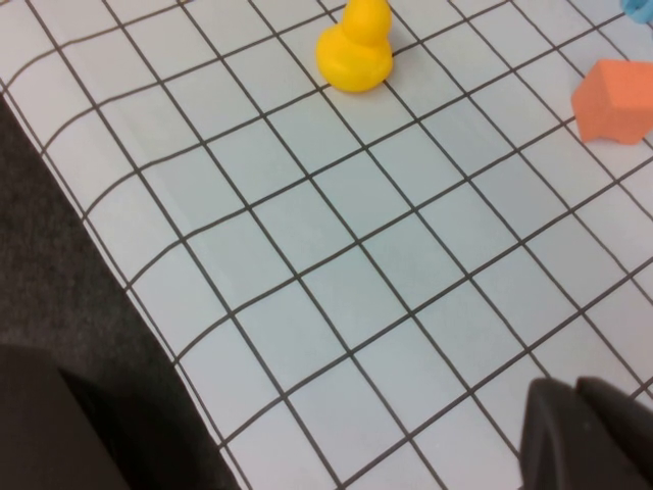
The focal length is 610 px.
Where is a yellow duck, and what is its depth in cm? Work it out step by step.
Pixel: (356, 49)
Endpoints: (316, 46), (390, 46)
Size in pixels = 390 − 316 = 74 px
Physical size ≈ 4.4 cm
Depth = focal length × physical size ÷ size in pixels = 610 × 4.4 ÷ 74 = 36.3 cm
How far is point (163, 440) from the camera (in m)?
1.115
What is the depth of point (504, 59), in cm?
40.3
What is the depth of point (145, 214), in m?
0.328
